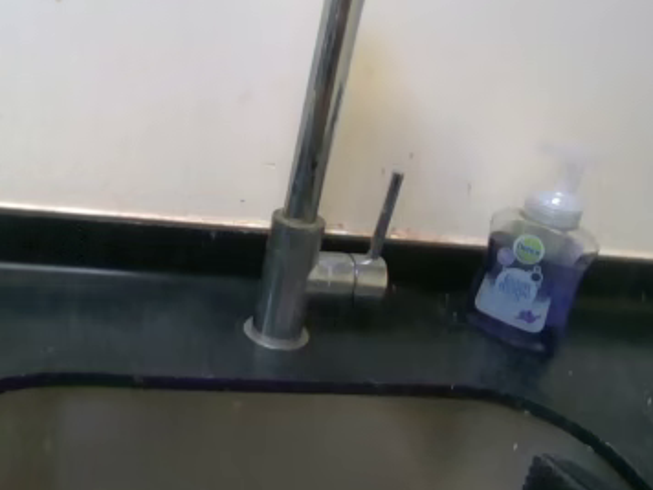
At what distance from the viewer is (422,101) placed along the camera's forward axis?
1.688 feet

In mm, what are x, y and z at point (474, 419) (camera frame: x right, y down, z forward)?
(99, 120, 431)

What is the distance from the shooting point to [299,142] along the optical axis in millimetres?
384

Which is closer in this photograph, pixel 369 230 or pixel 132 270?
pixel 132 270

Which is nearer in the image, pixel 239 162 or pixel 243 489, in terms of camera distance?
pixel 243 489

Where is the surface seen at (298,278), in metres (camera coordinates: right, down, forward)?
(-0.020, 0.022, 0.406)

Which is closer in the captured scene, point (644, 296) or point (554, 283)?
point (554, 283)

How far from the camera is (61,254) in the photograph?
449mm

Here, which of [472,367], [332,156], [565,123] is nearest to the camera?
[472,367]

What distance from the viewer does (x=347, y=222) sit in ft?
1.764

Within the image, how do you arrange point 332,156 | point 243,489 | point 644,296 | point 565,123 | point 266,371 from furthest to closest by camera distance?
point 644,296 > point 565,123 > point 332,156 > point 266,371 > point 243,489

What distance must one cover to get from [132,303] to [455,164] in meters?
0.300

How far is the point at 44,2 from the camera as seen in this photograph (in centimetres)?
39.6

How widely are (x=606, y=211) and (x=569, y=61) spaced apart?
152 mm

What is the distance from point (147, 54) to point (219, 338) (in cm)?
21.4

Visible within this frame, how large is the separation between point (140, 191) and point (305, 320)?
165 millimetres

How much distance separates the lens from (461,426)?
42.7 cm

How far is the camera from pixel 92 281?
0.447m

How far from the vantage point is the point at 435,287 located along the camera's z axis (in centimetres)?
56.1

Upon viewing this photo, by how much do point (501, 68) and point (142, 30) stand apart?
0.955ft

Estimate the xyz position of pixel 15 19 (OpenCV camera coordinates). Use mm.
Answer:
(-216, -158, 394)

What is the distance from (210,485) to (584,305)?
420 mm

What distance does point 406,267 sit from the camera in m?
0.545
